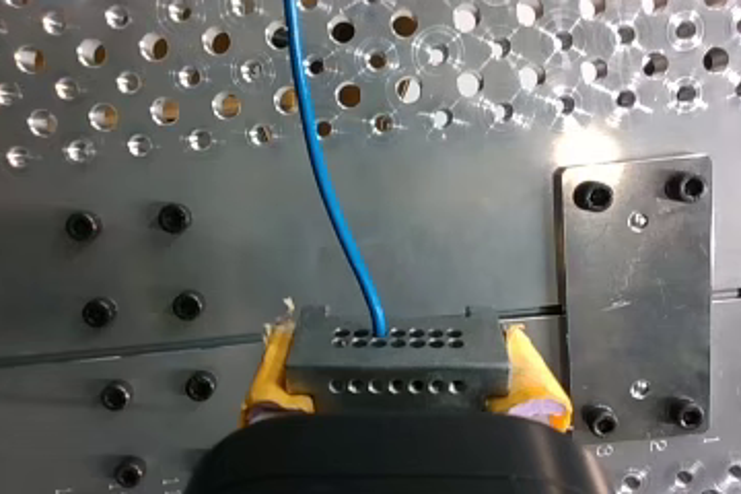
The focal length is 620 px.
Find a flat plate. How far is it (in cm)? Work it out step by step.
Position in the image: (634, 295)
Edges: (632, 159), (632, 439)
Apparent span = 439 - 159 = 280 px
Physical span ~ 10.0 cm
Depth = focal length * physical span / apparent span = 620 * 10.0 / 280 = 22.1 cm
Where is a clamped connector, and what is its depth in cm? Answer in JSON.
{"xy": [396, 357], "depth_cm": 11.2}
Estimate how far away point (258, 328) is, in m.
0.22
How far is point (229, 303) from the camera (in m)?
0.22
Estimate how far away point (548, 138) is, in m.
0.21
